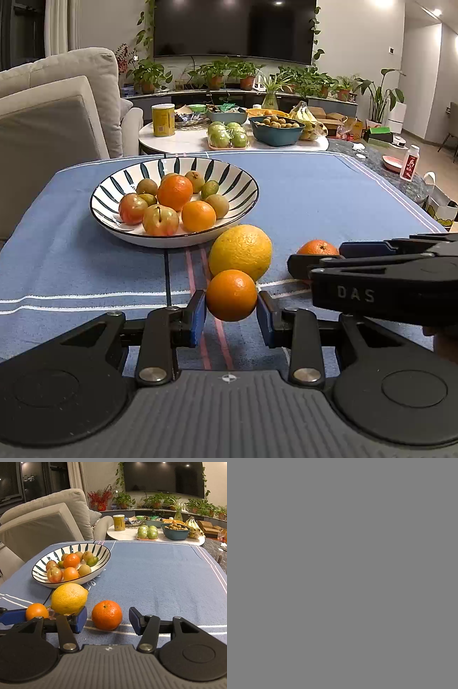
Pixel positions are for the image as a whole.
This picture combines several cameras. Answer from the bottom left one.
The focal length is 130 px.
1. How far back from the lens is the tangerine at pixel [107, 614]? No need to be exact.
It's 13 cm away.
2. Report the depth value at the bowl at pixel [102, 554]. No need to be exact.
Its depth is about 31 cm.
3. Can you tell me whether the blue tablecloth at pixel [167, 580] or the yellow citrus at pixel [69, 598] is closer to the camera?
That would be the yellow citrus.
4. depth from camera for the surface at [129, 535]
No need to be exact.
Looks like 84 cm.
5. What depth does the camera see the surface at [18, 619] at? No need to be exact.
The camera is 13 cm from the surface at [18, 619].
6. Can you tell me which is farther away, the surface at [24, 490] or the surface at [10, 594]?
Looks like the surface at [24, 490].
